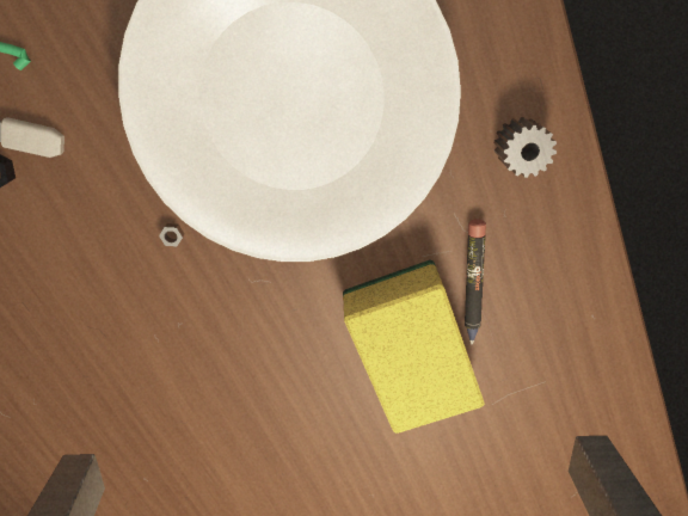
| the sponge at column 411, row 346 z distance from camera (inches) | 15.1 |
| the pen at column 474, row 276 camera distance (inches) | 15.6 |
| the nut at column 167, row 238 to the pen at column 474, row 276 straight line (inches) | 7.9 |
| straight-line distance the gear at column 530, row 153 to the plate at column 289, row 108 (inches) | 5.7 |
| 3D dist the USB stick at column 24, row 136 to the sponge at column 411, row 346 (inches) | 10.4 |
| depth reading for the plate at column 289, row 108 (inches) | 13.9 |
